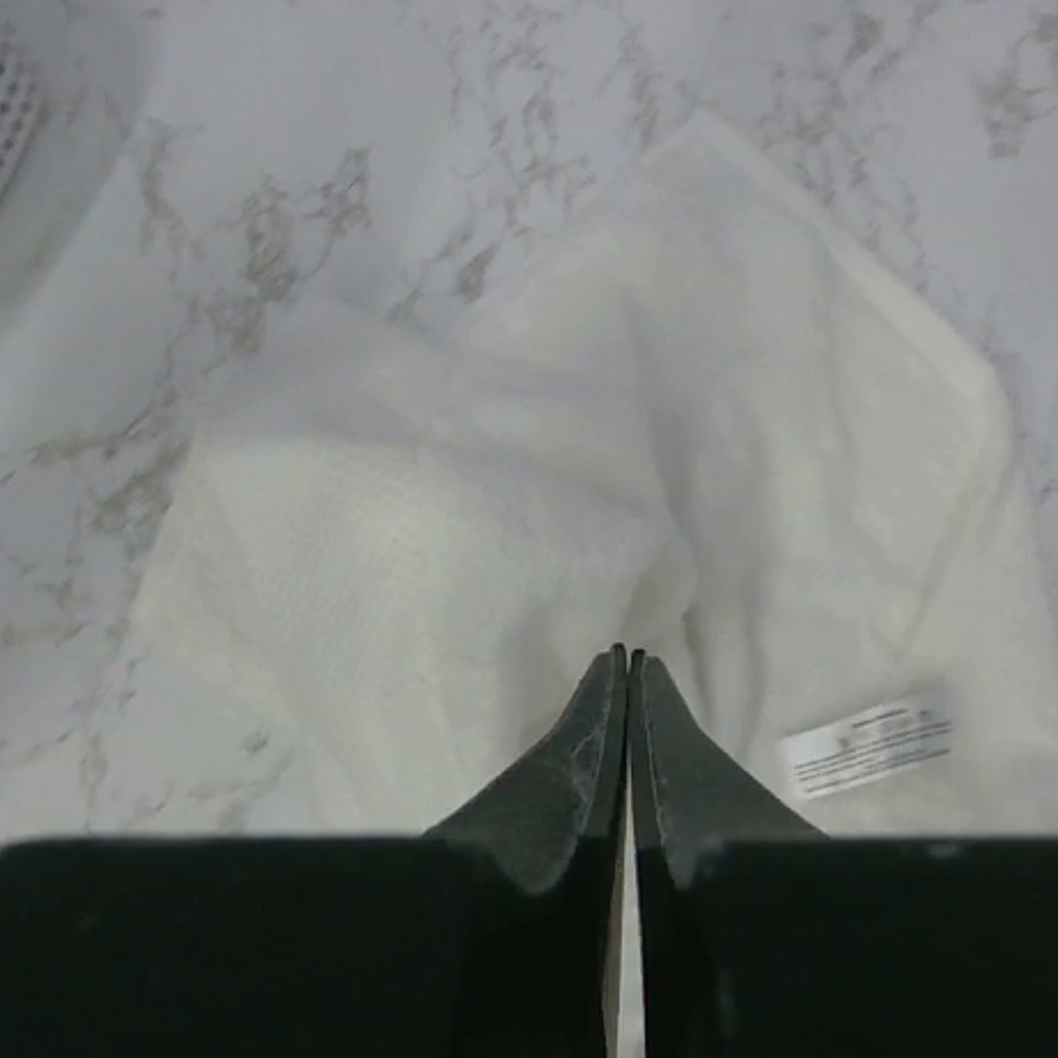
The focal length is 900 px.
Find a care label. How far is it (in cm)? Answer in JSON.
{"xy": [905, 733], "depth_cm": 36.0}
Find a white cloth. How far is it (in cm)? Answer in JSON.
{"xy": [705, 446], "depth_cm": 39.5}
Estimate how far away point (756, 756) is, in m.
0.360
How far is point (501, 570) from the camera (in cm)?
24.7
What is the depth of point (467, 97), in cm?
45.0
